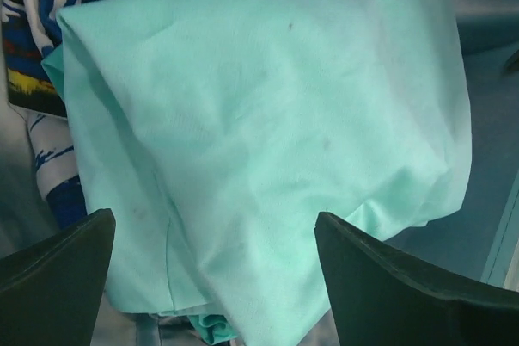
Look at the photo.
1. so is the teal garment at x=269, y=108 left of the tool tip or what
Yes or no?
No.
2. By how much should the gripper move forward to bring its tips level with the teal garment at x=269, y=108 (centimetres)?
Around 4.9 cm.
